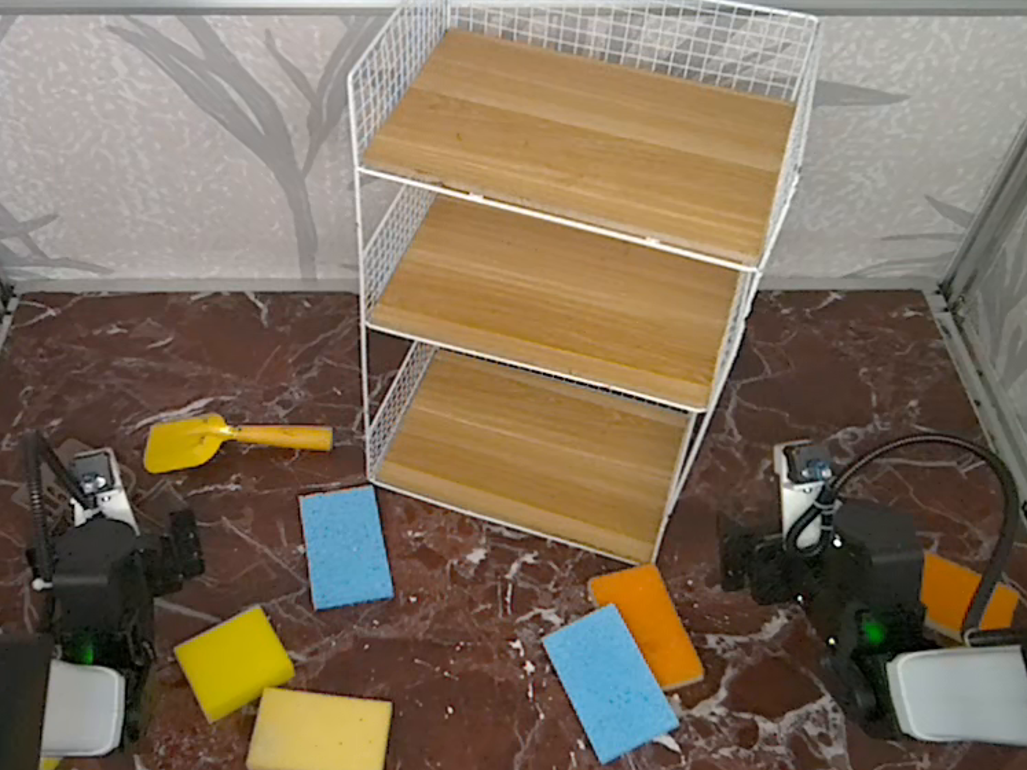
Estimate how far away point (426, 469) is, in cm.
106.6
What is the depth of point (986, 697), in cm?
60.3
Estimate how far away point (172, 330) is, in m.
1.20
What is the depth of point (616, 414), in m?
1.09
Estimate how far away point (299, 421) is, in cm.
111.7
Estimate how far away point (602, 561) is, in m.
1.00
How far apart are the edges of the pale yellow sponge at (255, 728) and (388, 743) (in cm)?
11.8
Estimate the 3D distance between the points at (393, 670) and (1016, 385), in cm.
80.7
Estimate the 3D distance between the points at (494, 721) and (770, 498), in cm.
37.9
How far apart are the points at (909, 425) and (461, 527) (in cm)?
51.1
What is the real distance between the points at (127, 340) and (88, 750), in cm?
61.9
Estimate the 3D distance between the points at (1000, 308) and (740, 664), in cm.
60.4
